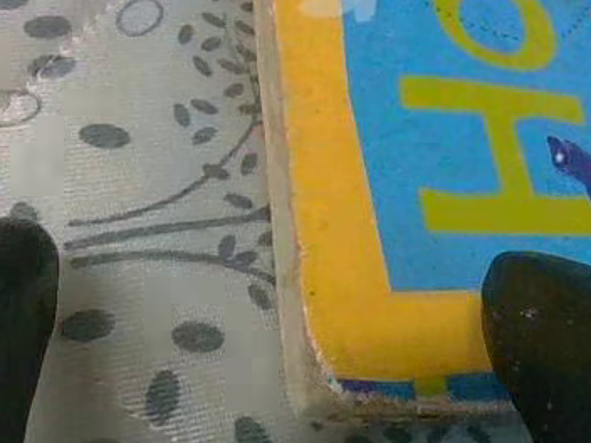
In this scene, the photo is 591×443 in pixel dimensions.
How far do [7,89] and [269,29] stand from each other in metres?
0.051

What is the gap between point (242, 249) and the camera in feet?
0.379

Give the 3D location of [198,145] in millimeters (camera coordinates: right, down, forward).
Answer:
(-18, -14, 122)

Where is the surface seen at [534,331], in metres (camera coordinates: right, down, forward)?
(0.031, 0.014, 0.092)

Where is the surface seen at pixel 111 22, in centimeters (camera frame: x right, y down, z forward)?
(-3.5, -3.8, 12.9)

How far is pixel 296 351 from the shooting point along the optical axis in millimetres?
110

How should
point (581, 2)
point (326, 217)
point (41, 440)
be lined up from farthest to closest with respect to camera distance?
1. point (581, 2)
2. point (326, 217)
3. point (41, 440)

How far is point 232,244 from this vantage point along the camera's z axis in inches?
4.55

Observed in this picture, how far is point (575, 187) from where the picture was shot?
0.445 ft

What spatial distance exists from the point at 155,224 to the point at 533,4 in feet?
0.328

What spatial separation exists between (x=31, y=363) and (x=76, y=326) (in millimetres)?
19

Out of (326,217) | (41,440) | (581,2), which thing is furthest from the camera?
(581,2)

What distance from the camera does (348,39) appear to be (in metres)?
0.136

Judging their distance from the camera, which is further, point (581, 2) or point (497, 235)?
point (581, 2)

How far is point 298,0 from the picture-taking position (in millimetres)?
138

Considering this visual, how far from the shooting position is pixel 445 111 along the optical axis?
13.4 cm

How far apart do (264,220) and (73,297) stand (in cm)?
3.5

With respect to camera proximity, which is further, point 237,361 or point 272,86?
point 272,86

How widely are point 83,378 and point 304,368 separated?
0.113 ft

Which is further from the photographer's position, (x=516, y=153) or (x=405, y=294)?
(x=516, y=153)

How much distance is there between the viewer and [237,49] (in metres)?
0.133

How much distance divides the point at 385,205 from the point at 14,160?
2.53 inches

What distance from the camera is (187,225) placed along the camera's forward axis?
0.377ft
